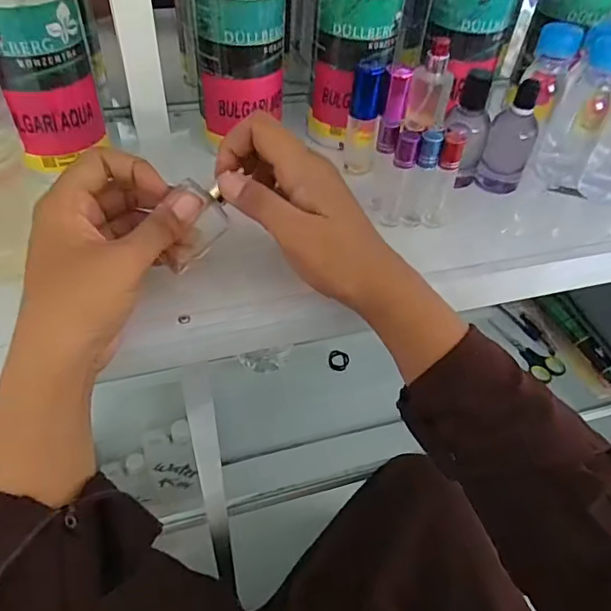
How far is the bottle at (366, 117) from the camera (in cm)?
42.9
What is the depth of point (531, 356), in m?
0.800
